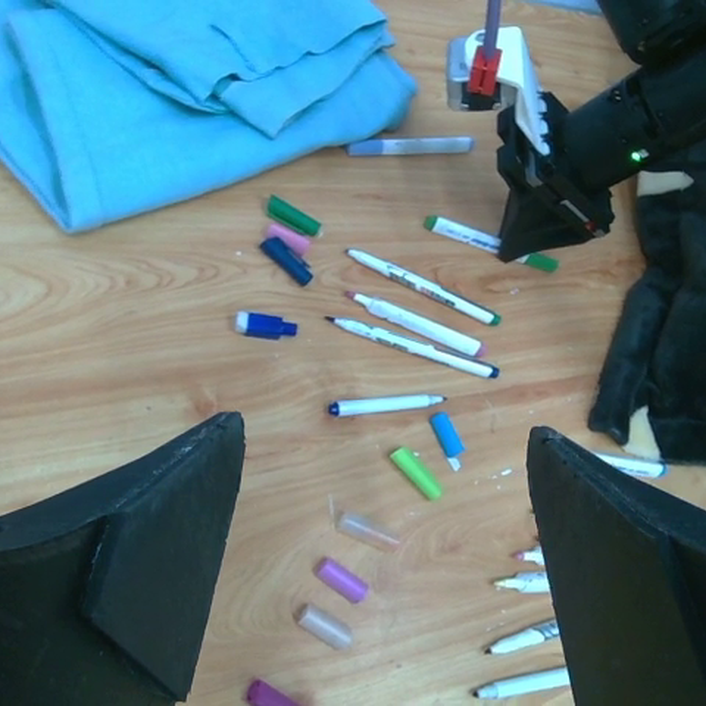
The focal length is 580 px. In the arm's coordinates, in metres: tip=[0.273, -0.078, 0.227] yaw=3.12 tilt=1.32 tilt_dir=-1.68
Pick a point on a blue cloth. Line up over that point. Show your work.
Blue cloth: at (122, 109)
Going straight down, the gripper lands at: (257, 534)
Error right in the picture ≈ -0.124 m
Error up in the picture ≈ 0.253 m
Picture right, in the arm's axes = (cos(yaw), sin(yaw)) = (cos(3.12), sin(3.12)) = (-1.000, 0.022)
Picture up, in the arm's axes = (-sin(yaw), cos(yaw)) = (-0.022, -1.000)
Move = error right · picture right + error up · picture up = -0.124 · (-1.000, 0.022) + 0.253 · (-0.022, -1.000) = (0.118, -0.256) m
New position = tip + move = (0.273, -0.078) + (0.118, -0.256) = (0.391, -0.334) m
Distance to move = √(0.118² + (-0.256)²) = 0.282 m
Lined up already (within 0.02 m)? 0.282 ≥ 0.02, so no
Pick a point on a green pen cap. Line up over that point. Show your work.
Green pen cap: at (408, 462)
Going straight down, the gripper lands at: (257, 534)
Error right in the picture ≈ 0.090 m
Error up in the picture ≈ 0.052 m
Picture right, in the arm's axes = (cos(yaw), sin(yaw)) = (cos(3.12), sin(3.12)) = (-1.000, 0.022)
Picture up, in the arm's axes = (-sin(yaw), cos(yaw)) = (-0.022, -1.000)
Move = error right · picture right + error up · picture up = 0.090 · (-1.000, 0.022) + 0.052 · (-0.022, -1.000) = (-0.091, -0.050) m
New position = tip + move = (0.273, -0.078) + (-0.091, -0.050) = (0.182, -0.128) m
Distance to move = √((-0.091)² + (-0.050)²) = 0.104 m
Lined up already (within 0.02 m)? 0.104 ≥ 0.02, so no
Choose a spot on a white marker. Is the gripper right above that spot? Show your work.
White marker: at (408, 319)
Going straight down, the gripper lands at: (257, 534)
Error right in the picture ≈ 0.088 m
Error up in the picture ≈ 0.156 m
Picture right, in the arm's axes = (cos(yaw), sin(yaw)) = (cos(3.12), sin(3.12)) = (-1.000, 0.022)
Picture up, in the arm's axes = (-sin(yaw), cos(yaw)) = (-0.022, -1.000)
Move = error right · picture right + error up · picture up = 0.088 · (-1.000, 0.022) + 0.156 · (-0.022, -1.000) = (-0.091, -0.154) m
New position = tip + move = (0.273, -0.078) + (-0.091, -0.154) = (0.182, -0.232) m
Distance to move = √((-0.091)² + (-0.154)²) = 0.179 m
Lined up (within 0.02 m)? 0.179 ≥ 0.02, so no
